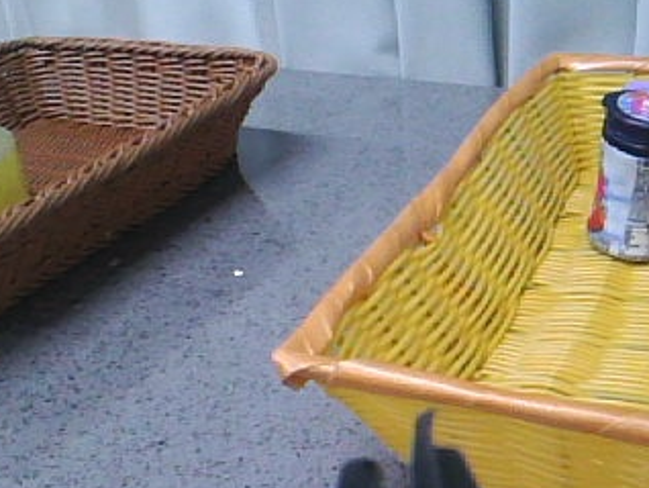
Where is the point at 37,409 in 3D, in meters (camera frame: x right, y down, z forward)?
(-0.127, 0.074, 0.457)

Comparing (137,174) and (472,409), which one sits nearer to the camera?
(472,409)

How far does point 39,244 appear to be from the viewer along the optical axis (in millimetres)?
522

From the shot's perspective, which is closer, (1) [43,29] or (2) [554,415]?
(2) [554,415]

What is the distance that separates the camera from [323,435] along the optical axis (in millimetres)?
421

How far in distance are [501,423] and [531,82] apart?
1.096 feet

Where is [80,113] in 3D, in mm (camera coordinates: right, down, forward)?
(-182, -97, 768)

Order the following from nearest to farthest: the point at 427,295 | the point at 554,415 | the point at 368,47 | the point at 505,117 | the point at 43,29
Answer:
the point at 554,415, the point at 427,295, the point at 505,117, the point at 368,47, the point at 43,29

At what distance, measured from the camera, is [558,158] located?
58.8 centimetres

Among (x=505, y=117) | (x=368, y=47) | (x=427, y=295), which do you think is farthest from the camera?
(x=368, y=47)

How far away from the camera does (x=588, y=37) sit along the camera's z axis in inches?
30.60

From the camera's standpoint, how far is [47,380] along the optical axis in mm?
477

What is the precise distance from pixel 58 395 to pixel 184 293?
0.324ft

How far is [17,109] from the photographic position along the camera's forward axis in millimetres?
772

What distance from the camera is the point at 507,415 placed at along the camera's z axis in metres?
0.299

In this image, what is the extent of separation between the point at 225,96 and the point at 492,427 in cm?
36.2

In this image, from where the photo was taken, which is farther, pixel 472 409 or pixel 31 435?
pixel 31 435

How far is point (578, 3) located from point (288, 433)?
0.480 m

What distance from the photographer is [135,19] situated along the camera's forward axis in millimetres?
975

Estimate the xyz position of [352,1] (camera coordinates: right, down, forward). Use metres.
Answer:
(0.023, -0.203, 0.844)

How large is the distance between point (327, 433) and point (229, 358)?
0.261ft

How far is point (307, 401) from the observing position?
44.4 centimetres

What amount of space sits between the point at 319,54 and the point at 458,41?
0.438 feet
